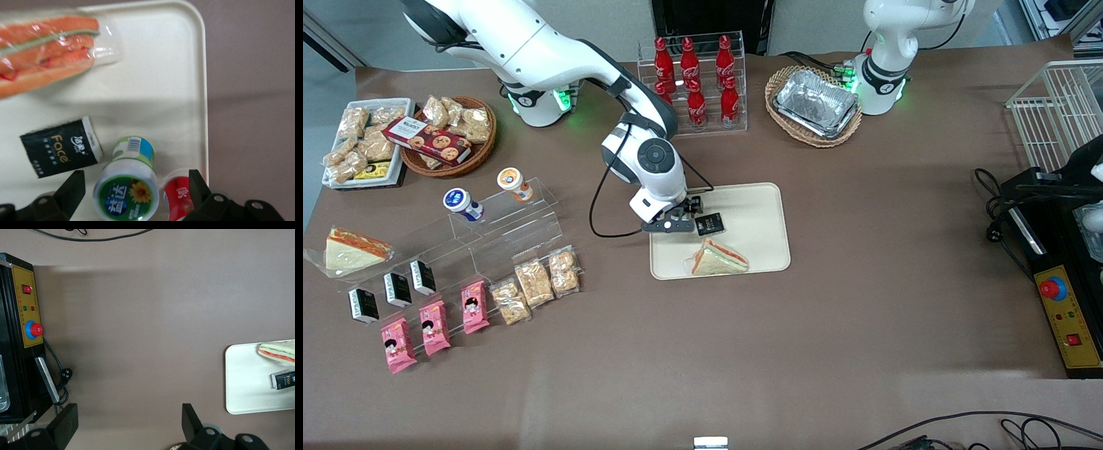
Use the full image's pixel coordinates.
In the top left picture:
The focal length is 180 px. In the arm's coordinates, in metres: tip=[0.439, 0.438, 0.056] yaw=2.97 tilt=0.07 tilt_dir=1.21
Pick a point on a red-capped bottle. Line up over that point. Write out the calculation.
Red-capped bottle: at (177, 199)
Where the gripper would land: (138, 171)
Gap right in the picture ~ 0.039 m
Gap up in the picture ~ -0.053 m
Picture right, in the arm's axes = (cos(yaw), sin(yaw)) = (cos(2.97), sin(2.97)) = (-0.985, 0.171)
Picture up, in the arm's axes = (-sin(yaw), cos(yaw)) = (-0.171, -0.985)
Move = gap right * picture right + gap up * picture up = 0.039 * (-0.985, 0.171) + (-0.053) * (-0.171, -0.985) = (-0.029, 0.059) m
New position = tip + move = (0.439, 0.438) + (-0.029, 0.059) = (0.410, 0.497) m
Distance to move = sqrt((-0.029)**2 + 0.059**2) = 0.066 m
Lined up already (within 0.02 m)? 0.066 >= 0.02, so no
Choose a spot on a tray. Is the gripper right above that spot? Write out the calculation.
Tray: at (152, 69)
Where the gripper would land: (138, 171)
Gap right in the picture ~ 0.013 m
Gap up in the picture ~ 0.089 m
Picture right, in the arm's axes = (cos(yaw), sin(yaw)) = (cos(2.97), sin(2.97)) = (-0.985, 0.171)
Picture up, in the arm's axes = (-sin(yaw), cos(yaw)) = (-0.171, -0.985)
Move = gap right * picture right + gap up * picture up = 0.013 * (-0.985, 0.171) + 0.089 * (-0.171, -0.985) = (-0.028, -0.085) m
New position = tip + move = (0.439, 0.438) + (-0.028, -0.085) = (0.411, 0.353) m
Distance to move = sqrt((-0.028)**2 + (-0.085)**2) = 0.089 m
Lined up (within 0.02 m)? 0.089 >= 0.02, so no
